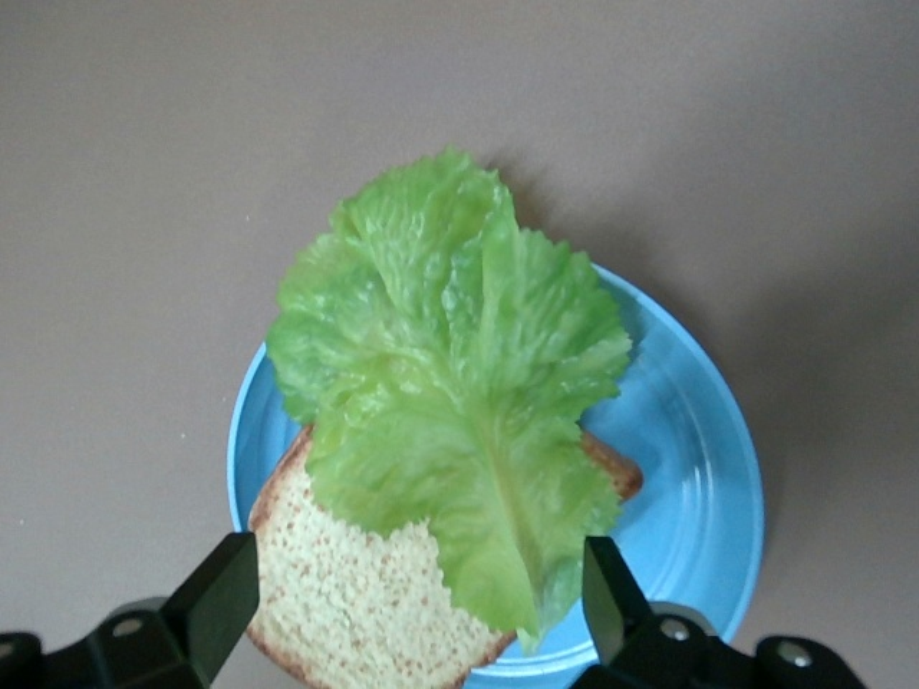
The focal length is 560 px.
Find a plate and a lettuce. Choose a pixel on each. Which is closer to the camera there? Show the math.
Plate: at (687, 534), depth ≈ 20.2 cm
Lettuce: at (445, 340), depth ≈ 15.3 cm
Comparison: 15.3 < 20.2
Answer: lettuce
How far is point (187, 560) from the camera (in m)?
0.27
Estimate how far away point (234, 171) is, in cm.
23.4
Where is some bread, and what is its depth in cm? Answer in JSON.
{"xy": [355, 613], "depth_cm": 19.2}
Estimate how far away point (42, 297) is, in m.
0.27
